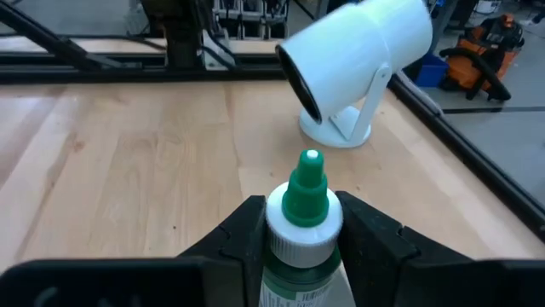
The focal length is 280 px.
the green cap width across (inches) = 0.4
